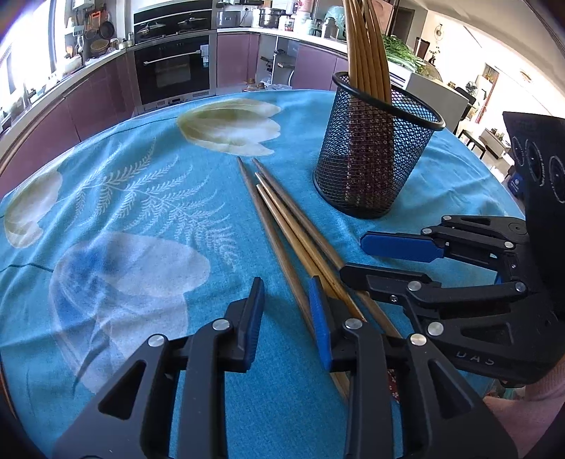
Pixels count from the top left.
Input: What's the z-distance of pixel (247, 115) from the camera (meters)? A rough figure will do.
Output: Estimated at 0.24 m.
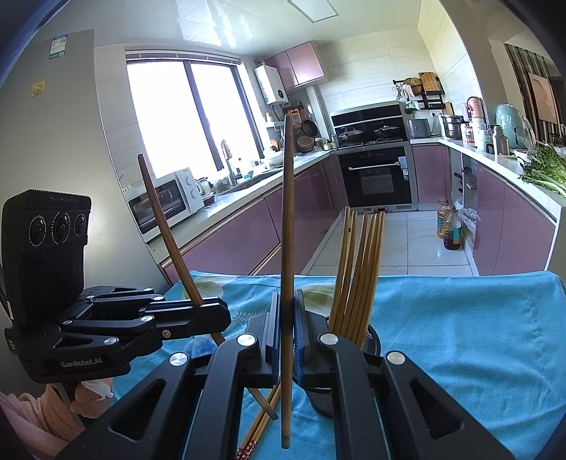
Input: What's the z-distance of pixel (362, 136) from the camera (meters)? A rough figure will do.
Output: Estimated at 2.15 m.
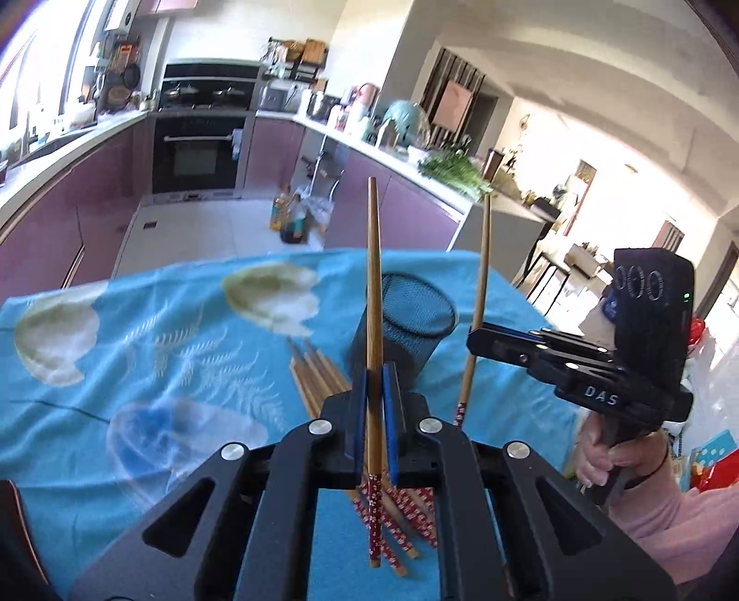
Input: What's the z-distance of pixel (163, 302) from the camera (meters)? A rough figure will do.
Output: Estimated at 0.25 m.
